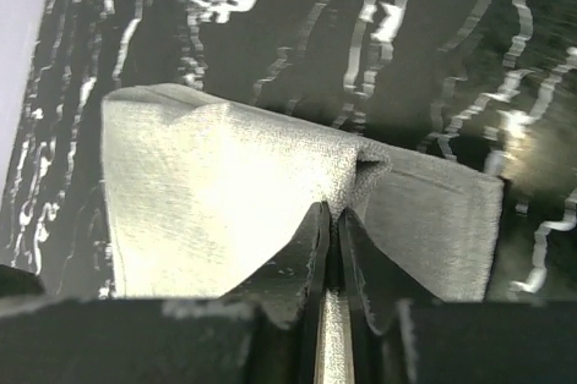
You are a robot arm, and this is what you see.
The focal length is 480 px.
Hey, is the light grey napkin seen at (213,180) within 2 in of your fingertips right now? nope
